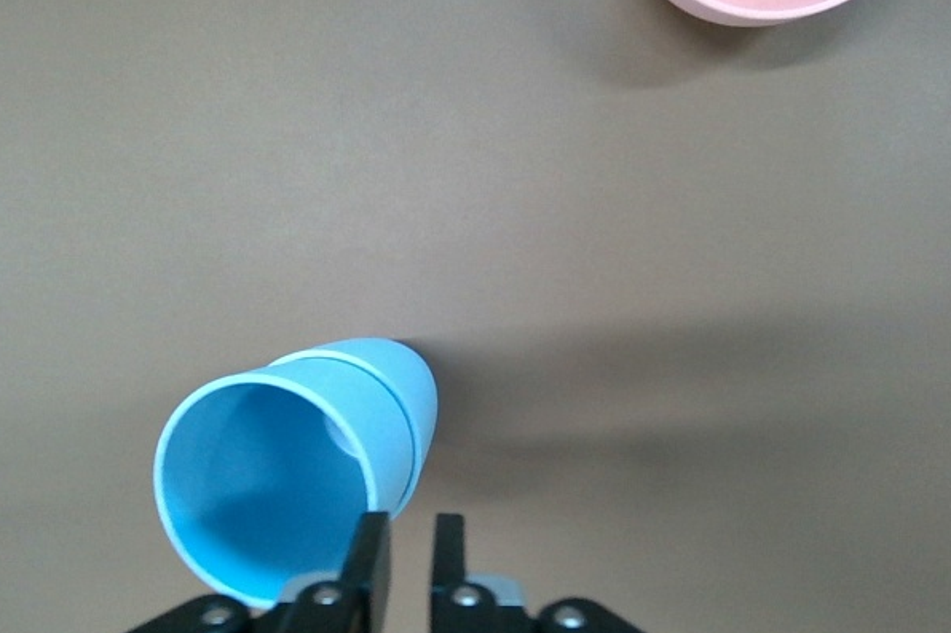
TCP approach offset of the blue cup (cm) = 10.4
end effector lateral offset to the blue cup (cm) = left by 6.4
